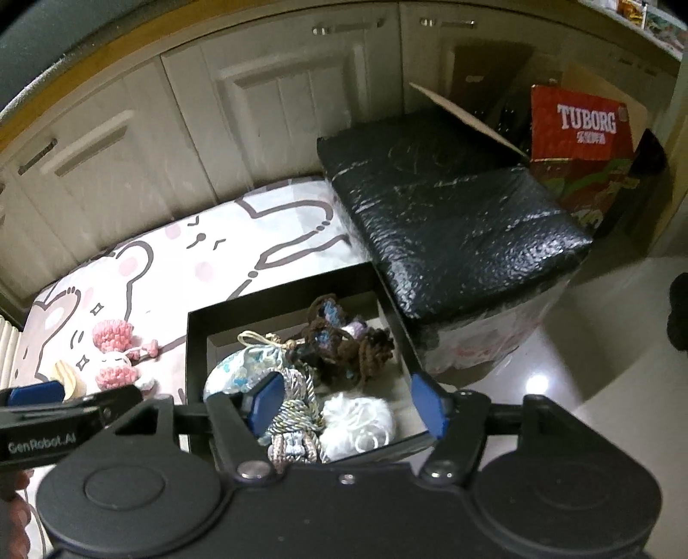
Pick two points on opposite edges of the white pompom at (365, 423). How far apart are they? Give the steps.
Actual size ≈ 5.8 cm
Edges: (324, 428), (395, 420)
Size in the image = √((395 − 324)² + (428 − 420)²) = 71 px
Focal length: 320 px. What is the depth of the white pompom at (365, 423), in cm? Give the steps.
Distance from the camera = focal length × actual size ÷ size in the image = 320 × 5.8 ÷ 71 = 26.1 cm
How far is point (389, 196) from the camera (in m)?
0.35
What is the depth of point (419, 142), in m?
0.40
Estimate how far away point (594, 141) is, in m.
0.35
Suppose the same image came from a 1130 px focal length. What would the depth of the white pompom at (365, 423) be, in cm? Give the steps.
Distance from the camera = focal length × actual size ÷ size in the image = 1130 × 5.8 ÷ 71 = 92.3 cm
